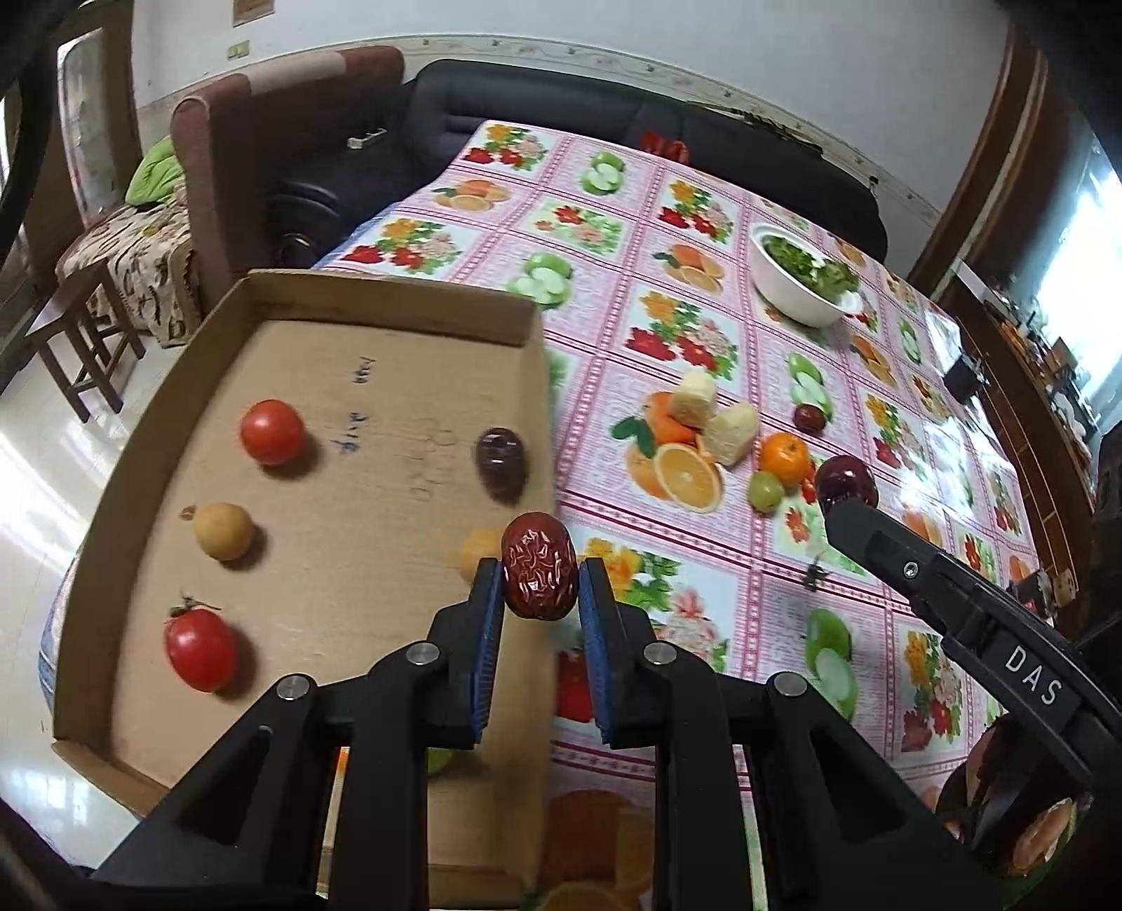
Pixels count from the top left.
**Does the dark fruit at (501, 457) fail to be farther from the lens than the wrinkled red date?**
No

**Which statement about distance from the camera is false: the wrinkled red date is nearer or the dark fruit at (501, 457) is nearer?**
The dark fruit is nearer

